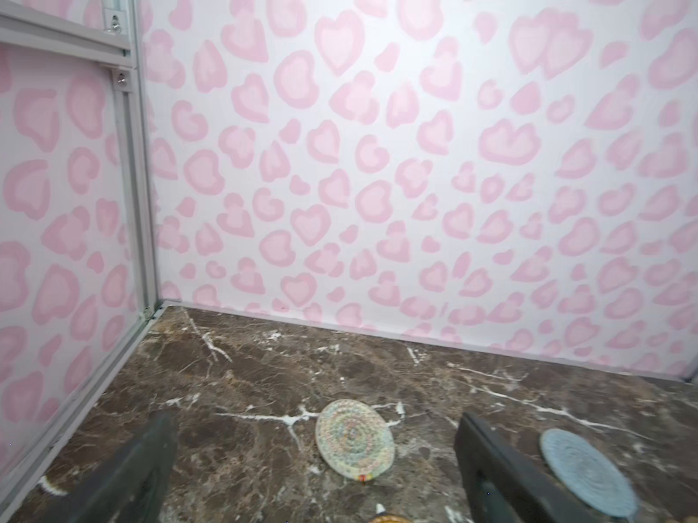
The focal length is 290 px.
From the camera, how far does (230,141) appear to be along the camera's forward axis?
0.46 m

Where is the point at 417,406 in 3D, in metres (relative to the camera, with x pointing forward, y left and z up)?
(0.479, -0.104, -0.214)

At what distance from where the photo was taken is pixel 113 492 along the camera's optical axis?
0.195ft

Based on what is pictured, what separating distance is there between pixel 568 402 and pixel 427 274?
0.32 m

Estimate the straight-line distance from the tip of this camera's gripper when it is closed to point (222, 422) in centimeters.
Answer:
35.2

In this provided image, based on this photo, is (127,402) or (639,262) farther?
(639,262)

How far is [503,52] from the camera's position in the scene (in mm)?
466

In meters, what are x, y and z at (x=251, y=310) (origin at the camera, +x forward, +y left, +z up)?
(0.596, 0.209, -0.098)

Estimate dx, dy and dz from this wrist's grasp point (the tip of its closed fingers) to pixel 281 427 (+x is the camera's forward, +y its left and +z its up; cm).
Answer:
(29.5, 8.0, -16.0)

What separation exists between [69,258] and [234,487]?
0.35m

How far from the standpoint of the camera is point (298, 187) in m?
0.51

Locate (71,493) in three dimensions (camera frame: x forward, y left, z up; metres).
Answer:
(0.056, 0.060, -0.047)

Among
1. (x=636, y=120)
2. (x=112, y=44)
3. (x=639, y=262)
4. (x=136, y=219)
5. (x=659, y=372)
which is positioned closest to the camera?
(x=112, y=44)

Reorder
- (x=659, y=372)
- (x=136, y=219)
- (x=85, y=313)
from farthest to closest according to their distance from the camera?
(x=659, y=372), (x=136, y=219), (x=85, y=313)

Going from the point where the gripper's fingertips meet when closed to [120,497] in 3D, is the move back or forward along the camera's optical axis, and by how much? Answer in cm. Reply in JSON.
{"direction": "back", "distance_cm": 3.2}

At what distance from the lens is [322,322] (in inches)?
24.40

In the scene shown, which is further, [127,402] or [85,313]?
[85,313]

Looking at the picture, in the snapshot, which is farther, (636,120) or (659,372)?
(659,372)

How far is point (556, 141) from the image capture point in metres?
0.53

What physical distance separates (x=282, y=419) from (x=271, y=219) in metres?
0.31

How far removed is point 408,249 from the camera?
1.895 feet

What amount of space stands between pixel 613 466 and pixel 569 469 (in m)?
0.08

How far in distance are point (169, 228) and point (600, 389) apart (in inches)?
34.30

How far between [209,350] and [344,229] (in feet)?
1.01

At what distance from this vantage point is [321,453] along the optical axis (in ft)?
1.21

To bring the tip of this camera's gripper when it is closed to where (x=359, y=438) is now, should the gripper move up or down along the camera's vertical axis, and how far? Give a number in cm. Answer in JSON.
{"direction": "down", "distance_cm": 17.2}

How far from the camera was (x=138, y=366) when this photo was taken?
0.40 meters
